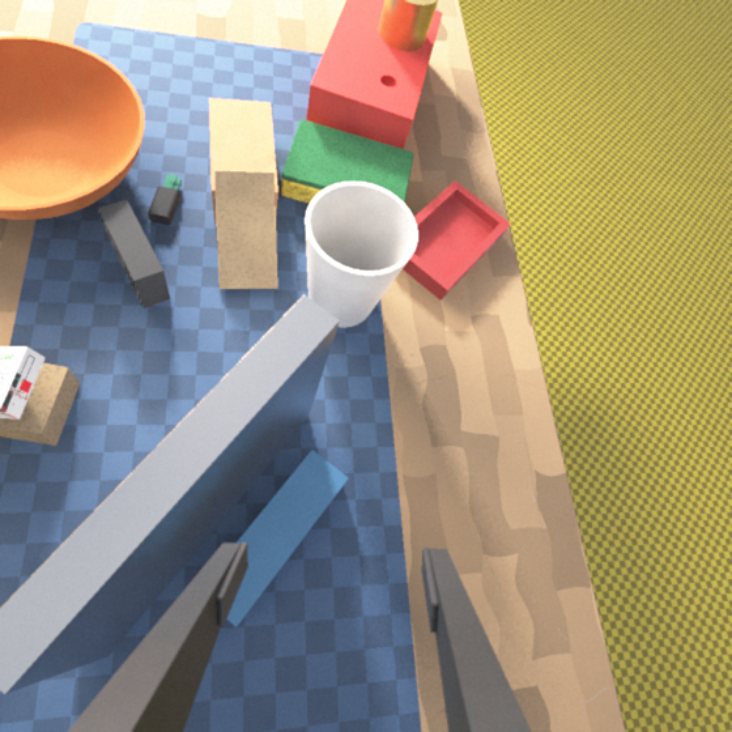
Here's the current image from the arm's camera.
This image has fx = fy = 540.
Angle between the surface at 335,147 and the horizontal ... 0°
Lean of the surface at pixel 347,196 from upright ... 7°
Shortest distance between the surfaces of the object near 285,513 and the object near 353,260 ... 4 inches
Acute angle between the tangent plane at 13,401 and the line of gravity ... 25°
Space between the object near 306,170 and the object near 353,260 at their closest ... 2 inches
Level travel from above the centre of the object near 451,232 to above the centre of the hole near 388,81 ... 6 inches
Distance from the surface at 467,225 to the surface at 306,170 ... 6 inches
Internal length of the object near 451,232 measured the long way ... 3 inches
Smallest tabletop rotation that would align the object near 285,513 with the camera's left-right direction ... 54°
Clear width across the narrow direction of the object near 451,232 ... 2 inches
